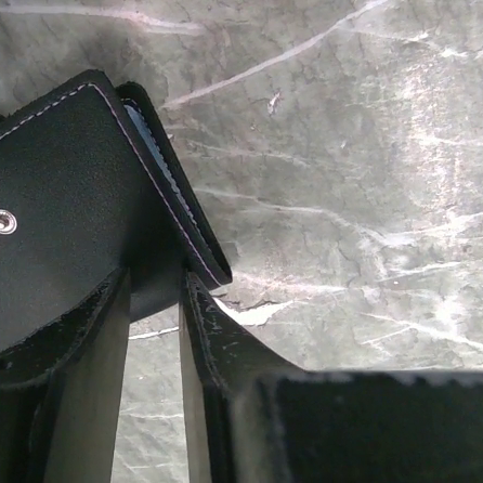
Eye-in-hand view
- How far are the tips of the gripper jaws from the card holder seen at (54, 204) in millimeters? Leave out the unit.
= 39
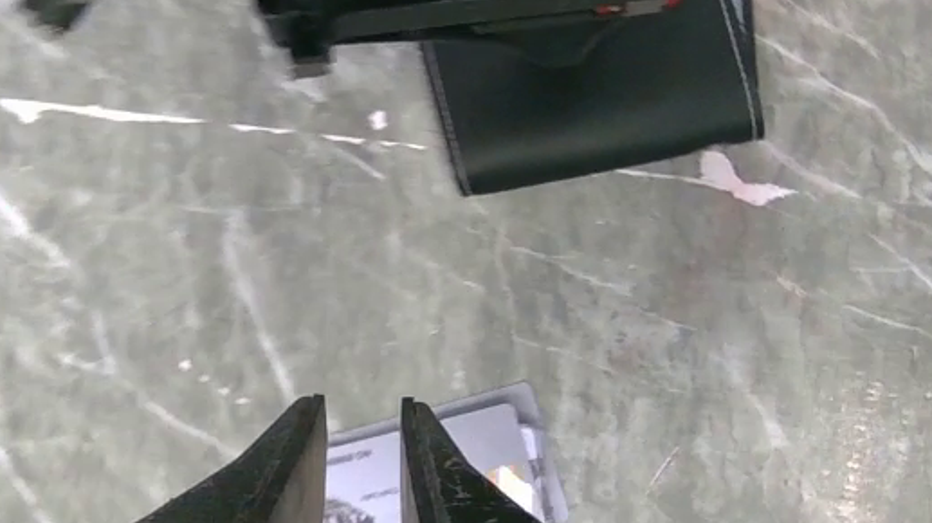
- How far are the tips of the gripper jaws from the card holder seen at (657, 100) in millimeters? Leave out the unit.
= 176
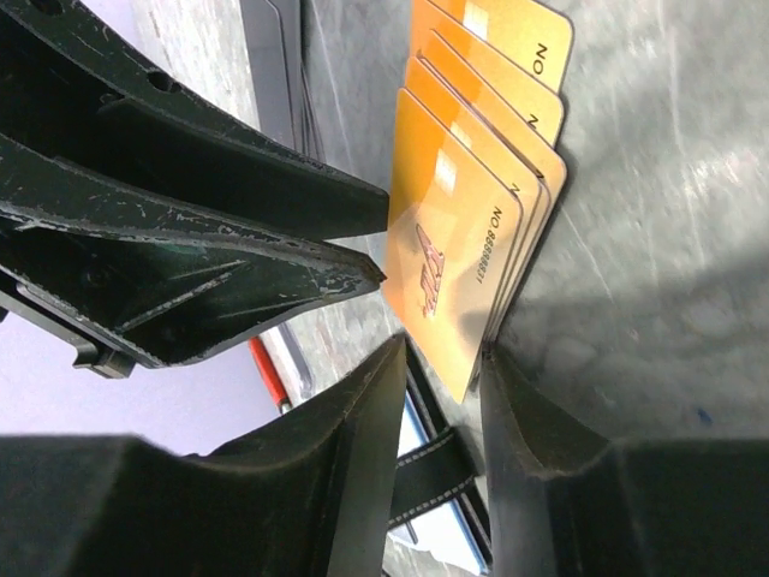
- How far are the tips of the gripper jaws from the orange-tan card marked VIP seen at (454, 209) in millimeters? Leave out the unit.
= 41
